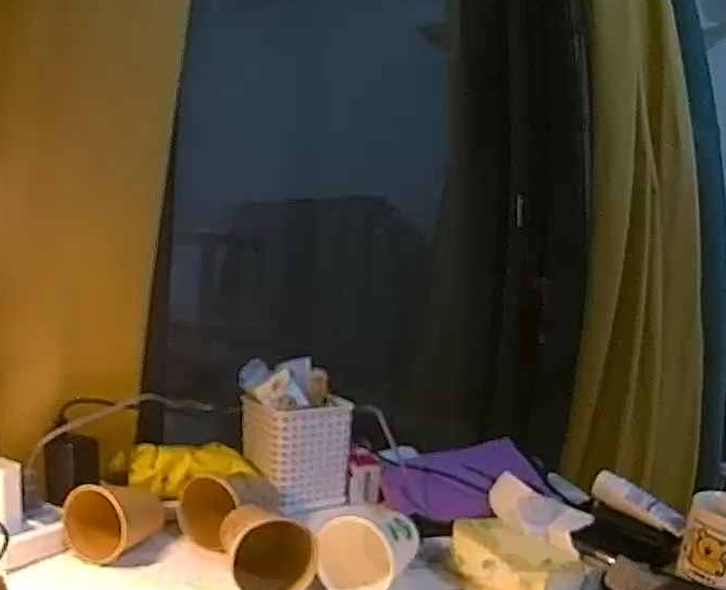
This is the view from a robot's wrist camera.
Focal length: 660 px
- I want to know how far the point at (532, 77) is from the camera. Give it in metres. Answer in JSON.
- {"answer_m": 1.31}
- Taking depth into account, what's the distance between the point at (386, 80) and the point at (63, 507) (metres)? Answer in JSON.
- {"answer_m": 1.03}
- So how far away from us is the point at (386, 80) in this picture (metres)? Answer in JSON.
- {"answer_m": 1.29}
- Find the depth of the point at (620, 329). Give it in metres. Answer in JSON.
- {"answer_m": 1.23}
- Checking: how far is the point at (477, 12) from my camera right now (metres)? Answer in JSON.
- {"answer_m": 1.38}
- Give the depth of the point at (642, 288) relative to the camera. Give it in metres. Answer in JSON.
- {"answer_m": 1.22}
- Next, the distance between the point at (532, 77) and the point at (620, 329). Give it in metres. Answer in JSON.
- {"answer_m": 0.53}
- Does the point at (498, 304) sit beyond the 0.7 m mark from the camera? Answer in JSON.
- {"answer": true}
